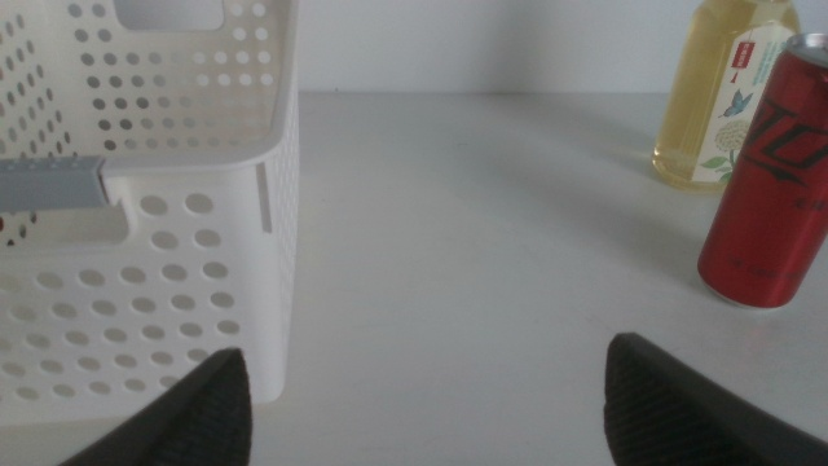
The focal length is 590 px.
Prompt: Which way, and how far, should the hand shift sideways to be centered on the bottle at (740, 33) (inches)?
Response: Roughly 8.3 inches right.

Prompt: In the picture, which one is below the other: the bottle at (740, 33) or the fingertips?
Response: In the picture, the fingertips are below the bottle at (740, 33).

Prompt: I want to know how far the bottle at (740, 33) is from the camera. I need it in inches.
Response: The bottle at (740, 33) sits about 15.3 inches away.

